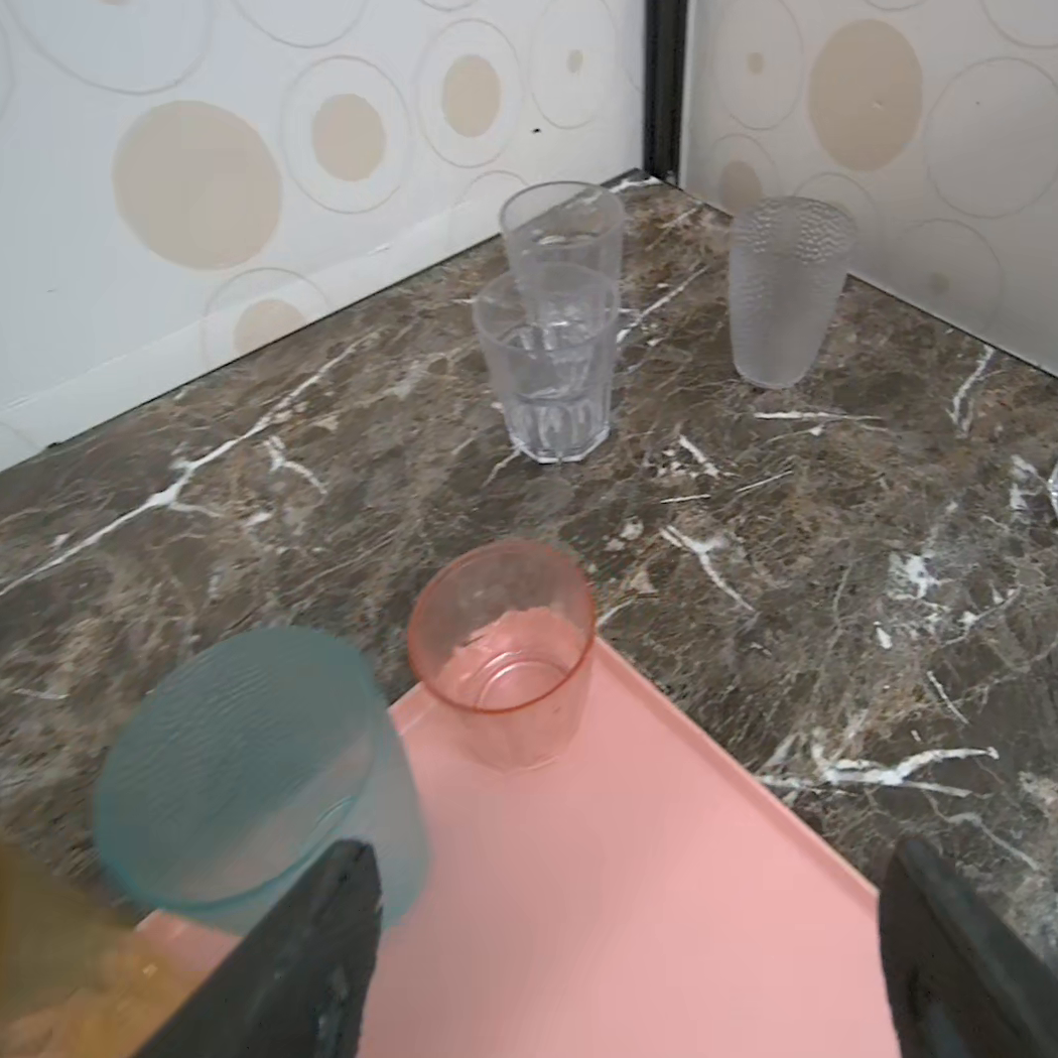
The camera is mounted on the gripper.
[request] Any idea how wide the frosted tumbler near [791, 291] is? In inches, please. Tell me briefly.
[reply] About 2.7 inches.
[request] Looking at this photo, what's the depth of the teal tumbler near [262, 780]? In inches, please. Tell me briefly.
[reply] 7.7 inches.
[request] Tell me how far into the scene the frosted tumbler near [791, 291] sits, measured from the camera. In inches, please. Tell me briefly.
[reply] It's 16.4 inches away.
